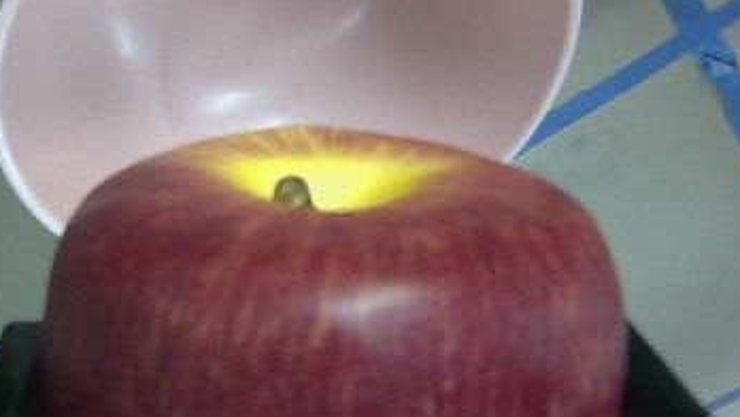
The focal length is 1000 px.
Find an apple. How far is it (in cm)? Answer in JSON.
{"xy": [334, 352], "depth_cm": 10.6}
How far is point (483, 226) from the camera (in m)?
0.12
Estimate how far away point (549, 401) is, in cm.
11.3
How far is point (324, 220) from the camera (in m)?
0.12
